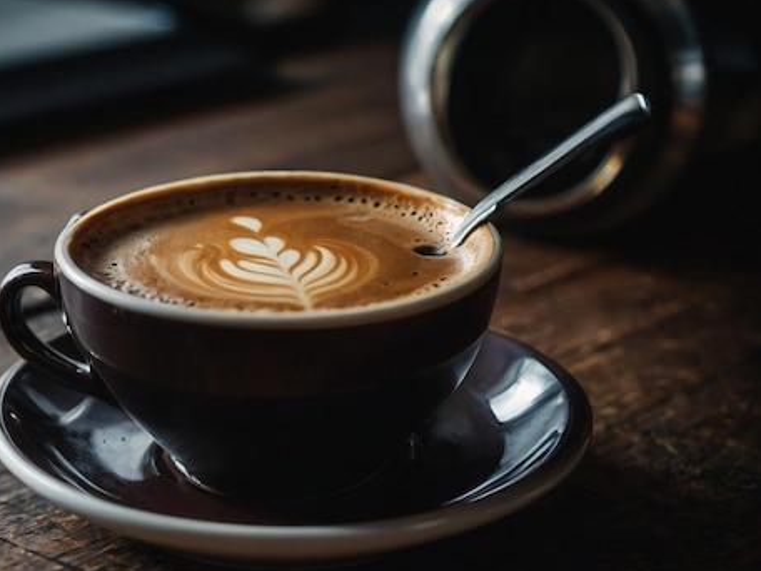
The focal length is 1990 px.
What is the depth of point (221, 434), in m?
0.482
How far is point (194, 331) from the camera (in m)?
0.463
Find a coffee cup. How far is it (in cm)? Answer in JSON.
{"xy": [267, 323], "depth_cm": 45.9}
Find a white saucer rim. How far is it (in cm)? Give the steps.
Pixel: (291, 533)
Edges: (30, 488), (581, 458)
Size in pixels = √((581 - 30)² + (488 - 458)²) = 552 px
True size ≈ 12.5 cm
Depth = focal length · true size / size in pixels = 1990 · 12.5 / 552 = 45.1 cm
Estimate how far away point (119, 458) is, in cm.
52.1
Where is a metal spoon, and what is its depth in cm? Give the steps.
Pixel: (549, 164)
Edges: (418, 252), (645, 97)
Size in pixels = √((645 - 418)² + (252 - 97)²) = 275 px
True size ≈ 7.1 cm
Depth = focal length · true size / size in pixels = 1990 · 7.1 / 275 = 51.4 cm
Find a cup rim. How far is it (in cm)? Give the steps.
Pixel: (257, 314)
Edges: (54, 257), (498, 267)
Size in pixels = √((498 - 54)² + (267 - 257)²) = 444 px
True size ≈ 10.3 cm
Depth = focal length · true size / size in pixels = 1990 · 10.3 / 444 = 46.2 cm
